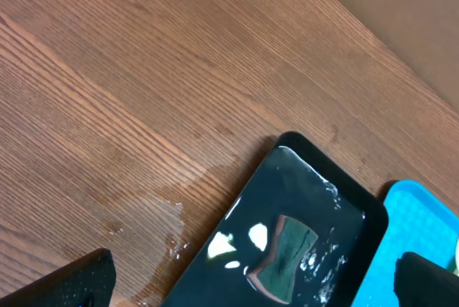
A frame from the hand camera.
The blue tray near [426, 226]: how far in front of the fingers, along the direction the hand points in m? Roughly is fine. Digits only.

0.29

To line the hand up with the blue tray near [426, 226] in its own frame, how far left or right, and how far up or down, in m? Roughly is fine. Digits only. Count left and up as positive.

[-0.26, -0.21]

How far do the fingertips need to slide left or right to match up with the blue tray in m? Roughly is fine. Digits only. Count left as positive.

-0.26

